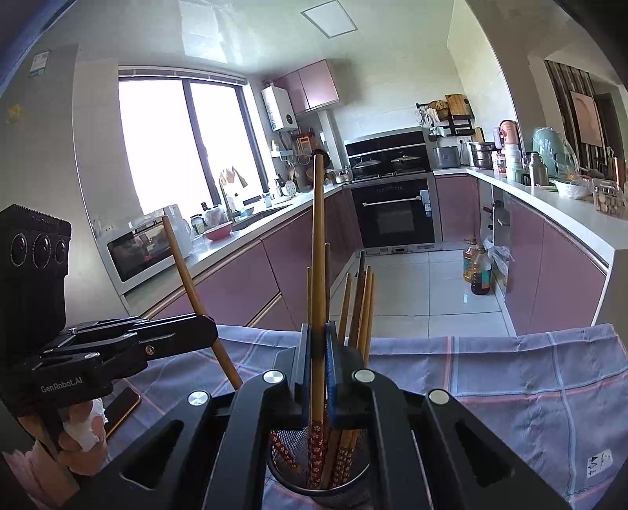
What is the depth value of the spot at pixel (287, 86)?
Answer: 86.6 inches
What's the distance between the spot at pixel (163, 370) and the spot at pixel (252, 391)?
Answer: 18.7 inches
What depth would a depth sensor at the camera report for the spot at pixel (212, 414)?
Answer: 2.4 inches
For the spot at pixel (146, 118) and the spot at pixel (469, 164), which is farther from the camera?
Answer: the spot at pixel (469, 164)
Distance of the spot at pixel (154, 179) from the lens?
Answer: 49.6 inches
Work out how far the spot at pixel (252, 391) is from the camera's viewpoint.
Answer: 2.7 inches
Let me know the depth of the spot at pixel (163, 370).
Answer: 15.7 inches
